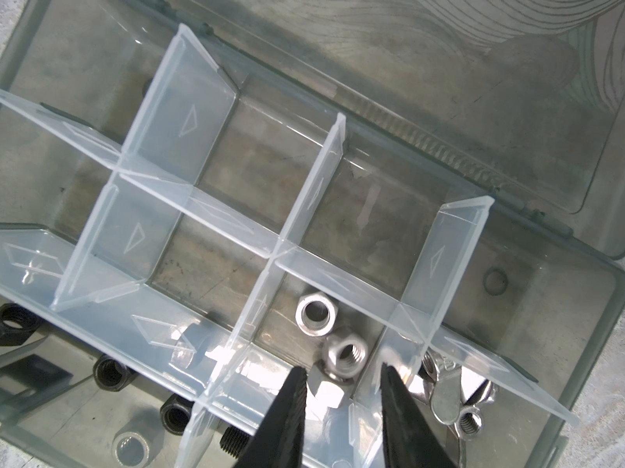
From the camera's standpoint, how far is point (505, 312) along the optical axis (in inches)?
6.00

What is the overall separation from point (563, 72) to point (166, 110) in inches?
8.84

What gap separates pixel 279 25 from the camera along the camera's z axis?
166 millimetres

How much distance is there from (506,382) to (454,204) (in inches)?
3.12

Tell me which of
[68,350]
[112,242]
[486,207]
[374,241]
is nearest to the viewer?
[486,207]

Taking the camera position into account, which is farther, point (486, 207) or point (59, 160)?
point (59, 160)

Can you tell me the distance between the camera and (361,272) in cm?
16.3

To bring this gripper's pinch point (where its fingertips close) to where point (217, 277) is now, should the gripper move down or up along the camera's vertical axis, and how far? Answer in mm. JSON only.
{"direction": "up", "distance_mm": 24}

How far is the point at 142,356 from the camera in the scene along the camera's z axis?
0.12 meters

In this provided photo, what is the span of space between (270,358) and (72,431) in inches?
5.51

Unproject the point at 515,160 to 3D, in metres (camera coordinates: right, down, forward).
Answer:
(0.127, -0.043, 0.151)

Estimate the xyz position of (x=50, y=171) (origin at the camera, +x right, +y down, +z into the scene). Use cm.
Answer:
(-16.4, -3.7, 18.6)

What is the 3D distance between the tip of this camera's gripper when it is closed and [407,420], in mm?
36

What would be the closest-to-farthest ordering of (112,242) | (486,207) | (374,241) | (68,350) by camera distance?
(486,207)
(112,242)
(374,241)
(68,350)

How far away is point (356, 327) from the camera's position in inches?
6.48

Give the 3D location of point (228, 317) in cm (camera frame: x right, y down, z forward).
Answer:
(-5.1, 4.9, 17.4)

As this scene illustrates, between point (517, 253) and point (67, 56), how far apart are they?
0.30 metres

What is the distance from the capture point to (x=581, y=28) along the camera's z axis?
0.14 m

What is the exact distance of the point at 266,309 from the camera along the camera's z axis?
169mm

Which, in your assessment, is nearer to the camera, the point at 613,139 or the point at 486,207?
the point at 486,207

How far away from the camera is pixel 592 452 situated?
151mm

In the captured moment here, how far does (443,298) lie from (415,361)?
1.06 inches

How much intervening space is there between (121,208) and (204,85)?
0.07 metres

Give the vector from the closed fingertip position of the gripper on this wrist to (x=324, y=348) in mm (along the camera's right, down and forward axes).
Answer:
(-1, 17, 70)

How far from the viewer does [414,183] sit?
0.508 feet

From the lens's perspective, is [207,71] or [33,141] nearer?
[207,71]

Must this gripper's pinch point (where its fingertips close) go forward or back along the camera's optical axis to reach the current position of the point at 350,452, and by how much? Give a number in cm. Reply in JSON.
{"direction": "forward", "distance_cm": 2.8}
